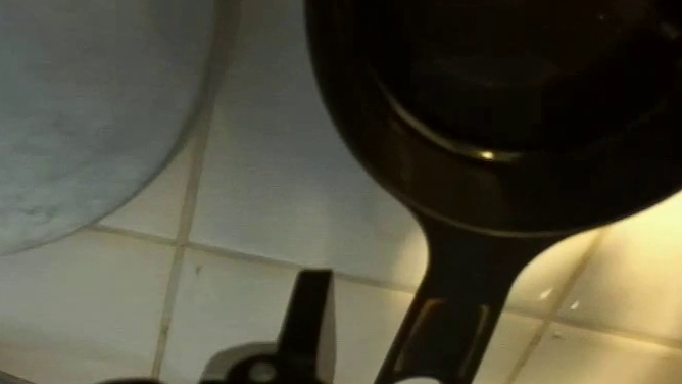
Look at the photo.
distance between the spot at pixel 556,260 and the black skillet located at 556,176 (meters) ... 0.052
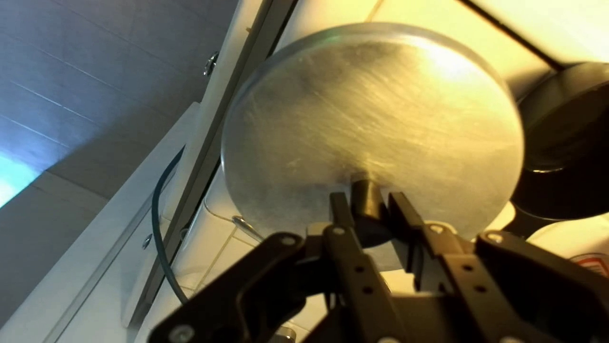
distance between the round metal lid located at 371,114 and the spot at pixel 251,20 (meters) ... 0.170
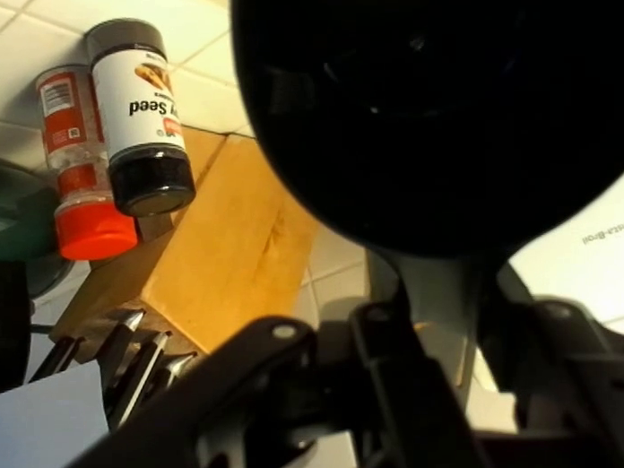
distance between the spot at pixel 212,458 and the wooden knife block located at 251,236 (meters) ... 0.426
